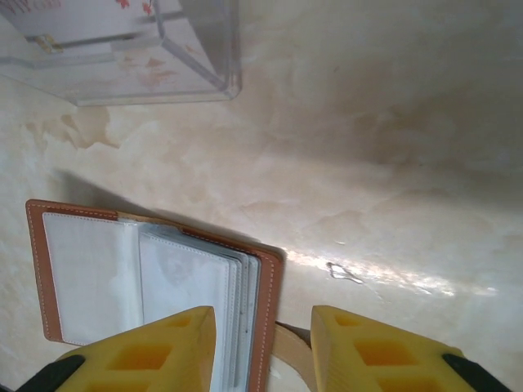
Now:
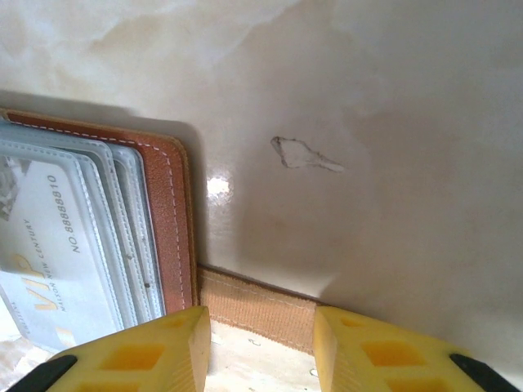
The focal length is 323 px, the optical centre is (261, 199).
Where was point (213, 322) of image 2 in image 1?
[276, 359]
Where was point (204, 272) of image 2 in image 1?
[277, 326]
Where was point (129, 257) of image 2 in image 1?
[241, 313]
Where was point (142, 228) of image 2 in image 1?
[252, 298]
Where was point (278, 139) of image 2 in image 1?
[330, 263]
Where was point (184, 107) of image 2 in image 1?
[283, 241]
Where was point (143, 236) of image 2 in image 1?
[251, 302]
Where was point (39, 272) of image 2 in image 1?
hidden
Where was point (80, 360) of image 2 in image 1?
on the gripper
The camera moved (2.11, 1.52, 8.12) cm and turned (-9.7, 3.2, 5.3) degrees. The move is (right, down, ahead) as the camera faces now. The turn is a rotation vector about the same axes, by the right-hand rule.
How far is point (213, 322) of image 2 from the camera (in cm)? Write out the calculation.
In image 1: (276, 359)
Lens distortion: small
Without the rotation = (276, 359) rotated by (9.7, -3.2, -5.3) degrees = (269, 294)
Disparity in x = 269 - 213 = 56 px
Pixels from centre = 269 - 261 = 8 px
Depth = (focal length × move right - pixels from centre × move ahead) / disparity = (323 × 2.11 - 8 × 8.12) / 56 = (681.53 - 64.96) / 56 = 616.57 / 56 = 11.0 cm
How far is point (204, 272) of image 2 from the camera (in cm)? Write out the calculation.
In image 1: (277, 326)
Lens distortion: small
Without the rotation = (277, 326) rotated by (9.7, -3.2, -5.3) degrees = (267, 265)
Disparity in x = 267 - 204 = 63 px
Pixels from centre = 267 - 261 = 6 px
Depth = (focal length × move right - pixels from centre × move ahead) / disparity = (323 × 2.11 - 6 × 8.12) / 63 = (681.53 - 48.72) / 63 = 632.81 / 63 = 10.0 cm
